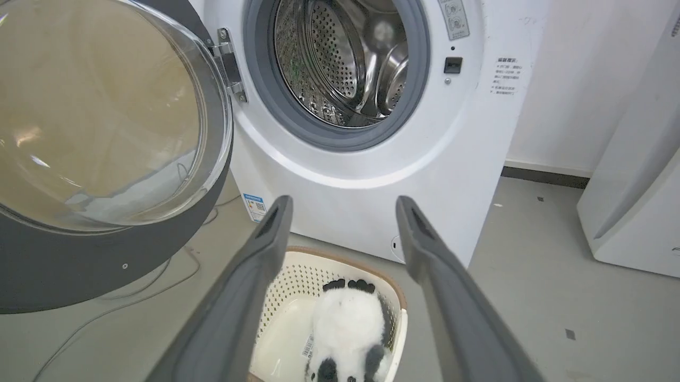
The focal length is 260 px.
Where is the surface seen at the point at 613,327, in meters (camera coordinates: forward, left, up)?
(0.500, -0.568, -0.291)

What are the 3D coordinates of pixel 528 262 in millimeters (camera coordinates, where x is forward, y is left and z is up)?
(645, -484, -192)

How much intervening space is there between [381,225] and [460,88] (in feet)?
1.063

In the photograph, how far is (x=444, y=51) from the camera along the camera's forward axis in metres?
0.362

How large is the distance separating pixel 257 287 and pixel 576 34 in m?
0.939

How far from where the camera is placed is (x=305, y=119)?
56.9 cm

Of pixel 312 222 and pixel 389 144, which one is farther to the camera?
pixel 312 222

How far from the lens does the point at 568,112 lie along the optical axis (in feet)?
2.406

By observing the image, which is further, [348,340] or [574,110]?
[574,110]

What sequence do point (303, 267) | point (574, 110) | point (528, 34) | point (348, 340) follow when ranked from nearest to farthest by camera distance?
point (528, 34) < point (348, 340) < point (303, 267) < point (574, 110)

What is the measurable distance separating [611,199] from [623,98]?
308 millimetres

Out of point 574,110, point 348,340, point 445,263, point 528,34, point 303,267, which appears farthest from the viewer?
point 574,110

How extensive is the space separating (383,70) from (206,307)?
2.682ft

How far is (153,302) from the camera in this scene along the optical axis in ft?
2.136

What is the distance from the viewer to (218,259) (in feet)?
2.441

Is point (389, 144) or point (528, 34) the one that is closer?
point (528, 34)

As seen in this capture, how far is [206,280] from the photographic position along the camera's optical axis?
0.688 metres

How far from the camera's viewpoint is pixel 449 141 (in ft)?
1.367

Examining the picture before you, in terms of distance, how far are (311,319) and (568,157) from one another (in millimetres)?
907

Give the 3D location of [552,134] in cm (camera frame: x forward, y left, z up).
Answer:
(78.3, -66.1, 16.1)

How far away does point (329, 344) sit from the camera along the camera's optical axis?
0.425 m

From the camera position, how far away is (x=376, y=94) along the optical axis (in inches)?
32.29

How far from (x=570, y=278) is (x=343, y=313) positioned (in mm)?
564
